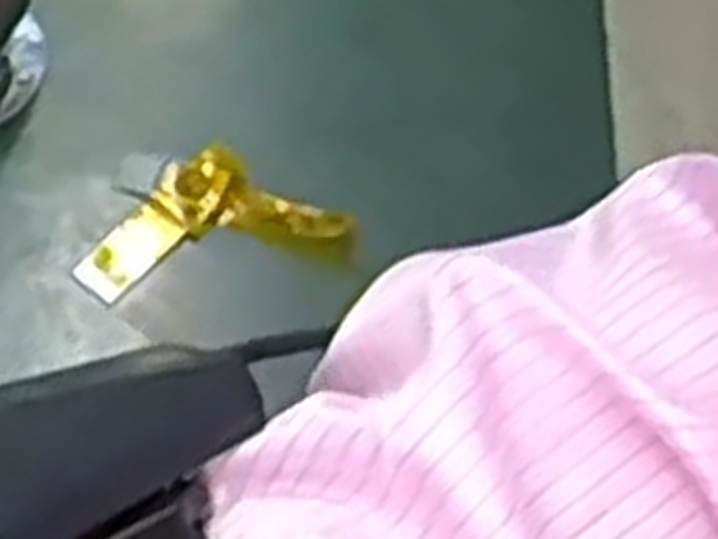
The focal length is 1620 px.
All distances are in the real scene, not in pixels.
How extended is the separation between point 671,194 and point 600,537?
0.299 feet

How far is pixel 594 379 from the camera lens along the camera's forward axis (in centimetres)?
33.4

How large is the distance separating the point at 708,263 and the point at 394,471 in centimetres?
9.8

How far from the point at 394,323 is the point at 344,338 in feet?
0.058

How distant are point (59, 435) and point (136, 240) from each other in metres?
0.121

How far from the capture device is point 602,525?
331 millimetres

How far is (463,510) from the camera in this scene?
306mm

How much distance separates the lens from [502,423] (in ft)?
1.061

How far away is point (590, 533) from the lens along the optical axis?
0.330 meters

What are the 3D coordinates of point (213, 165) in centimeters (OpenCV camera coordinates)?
(-3.9, -2.8, 43.3)

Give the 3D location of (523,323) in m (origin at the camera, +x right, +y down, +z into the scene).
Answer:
(0.033, 0.011, 0.335)

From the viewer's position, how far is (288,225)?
43.3 centimetres

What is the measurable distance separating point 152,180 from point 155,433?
129 mm

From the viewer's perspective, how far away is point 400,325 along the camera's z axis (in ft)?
1.128

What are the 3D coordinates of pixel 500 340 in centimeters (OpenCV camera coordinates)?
(2.9, 1.4, 33.7)

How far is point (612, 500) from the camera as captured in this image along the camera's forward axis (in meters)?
0.333

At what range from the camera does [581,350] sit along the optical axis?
13.15 inches
